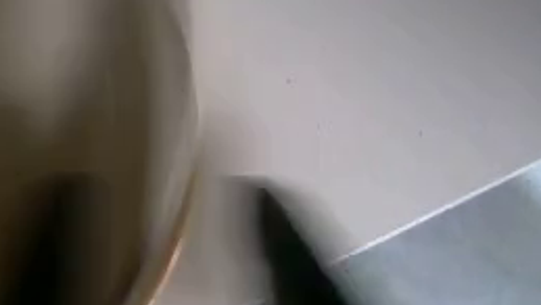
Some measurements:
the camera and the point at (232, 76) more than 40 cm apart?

no

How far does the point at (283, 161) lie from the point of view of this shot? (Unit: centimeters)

about 17.6 cm

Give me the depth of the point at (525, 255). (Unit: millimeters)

about 562 mm

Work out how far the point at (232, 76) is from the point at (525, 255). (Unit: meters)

about 0.442 m

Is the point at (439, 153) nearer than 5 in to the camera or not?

no

